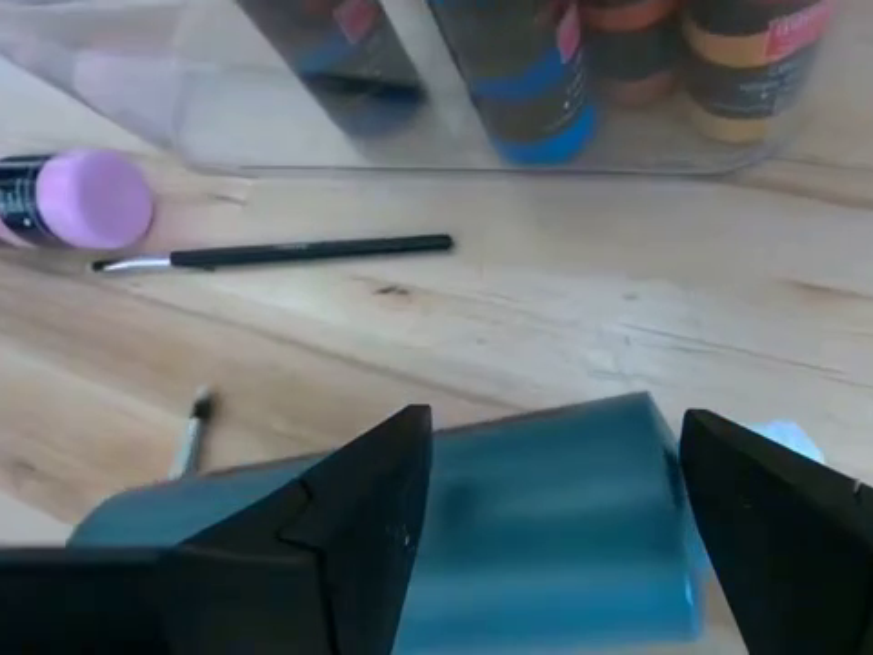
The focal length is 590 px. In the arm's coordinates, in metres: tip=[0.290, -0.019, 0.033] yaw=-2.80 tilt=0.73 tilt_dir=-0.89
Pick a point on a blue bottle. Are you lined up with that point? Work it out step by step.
Blue bottle: at (521, 501)
Where the gripper would land if lowered straight down: (564, 434)
Gap right in the picture ≈ -0.007 m
Gap up in the picture ≈ -0.013 m
Picture right, in the arm's axes = (cos(yaw), sin(yaw)) = (cos(-2.80), sin(-2.80)) = (-0.942, -0.335)
Picture up, in the arm's axes = (-sin(yaw), cos(yaw)) = (0.335, -0.942)
Move = gap right × picture right + gap up × picture up = -0.007 × (-0.942, -0.335) + (-0.013) × (0.335, -0.942) = (0.002, 0.015) m
Target = tip + move = (0.290, -0.019) + (0.002, 0.015) = (0.292, -0.004) m
Length of the move = √(0.002² + 0.015²) = 0.015 m
Lined up (within 0.02 m)? 0.015 < 0.02, so yes
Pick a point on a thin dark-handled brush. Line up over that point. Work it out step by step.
Thin dark-handled brush: at (275, 253)
Where the gripper would land if lowered straight down: (564, 434)
Gap right in the picture ≈ -0.105 m
Gap up in the picture ≈ 0.070 m
Picture right, in the arm's axes = (cos(yaw), sin(yaw)) = (cos(-2.80), sin(-2.80)) = (-0.942, -0.335)
Picture up, in the arm's axes = (-sin(yaw), cos(yaw)) = (0.335, -0.942)
Move = gap right × picture right + gap up × picture up = -0.105 × (-0.942, -0.335) + 0.070 × (0.335, -0.942) = (0.122, -0.031) m
Target = tip + move = (0.290, -0.019) + (0.122, -0.031) = (0.412, -0.050) m
Length of the move = √(0.122² + (-0.031)²) = 0.126 m
Lined up before moving (within 0.02 m)? 0.126 ≥ 0.02, so no
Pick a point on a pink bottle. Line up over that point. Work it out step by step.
Pink bottle: at (44, 197)
Where the gripper would land if lowered straight down: (564, 434)
Gap right in the picture ≈ -0.171 m
Gap up in the picture ≈ 0.083 m
Picture right, in the arm's axes = (cos(yaw), sin(yaw)) = (cos(-2.80), sin(-2.80)) = (-0.942, -0.335)
Picture up, in the arm's axes = (-sin(yaw), cos(yaw)) = (0.335, -0.942)
Move = gap right × picture right + gap up × picture up = -0.171 × (-0.942, -0.335) + 0.083 × (0.335, -0.942) = (0.189, -0.021) m
Target = tip + move = (0.290, -0.019) + (0.189, -0.021) = (0.479, -0.040) m
Length of the move = √(0.189² + (-0.021)²) = 0.190 m
Lined up before moving (within 0.02 m)? 0.190 ≥ 0.02, so no
